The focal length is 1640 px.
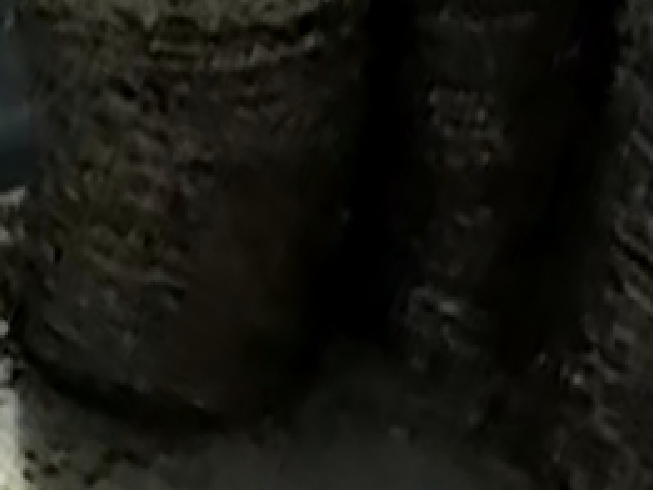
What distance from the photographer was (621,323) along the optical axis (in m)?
0.947

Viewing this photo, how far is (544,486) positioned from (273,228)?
22.3 cm

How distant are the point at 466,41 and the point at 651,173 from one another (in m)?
0.139

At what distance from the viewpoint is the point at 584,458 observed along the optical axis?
97.4cm

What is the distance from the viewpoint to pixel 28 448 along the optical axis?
998mm

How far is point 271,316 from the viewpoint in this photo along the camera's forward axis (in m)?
0.983

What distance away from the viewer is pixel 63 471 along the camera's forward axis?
38.59 inches

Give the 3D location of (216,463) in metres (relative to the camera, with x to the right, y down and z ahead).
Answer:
(-0.067, 0.132, 0.995)

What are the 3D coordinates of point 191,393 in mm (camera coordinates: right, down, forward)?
(-82, 90, 996)

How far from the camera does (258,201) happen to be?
0.927 m

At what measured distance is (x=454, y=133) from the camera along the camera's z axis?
3.321ft

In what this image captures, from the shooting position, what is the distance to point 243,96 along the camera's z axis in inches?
34.78

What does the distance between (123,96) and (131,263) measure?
4.60 inches

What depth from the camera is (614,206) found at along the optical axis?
941 millimetres

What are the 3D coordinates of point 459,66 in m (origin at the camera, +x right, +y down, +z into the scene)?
(0.079, -0.107, 0.989)
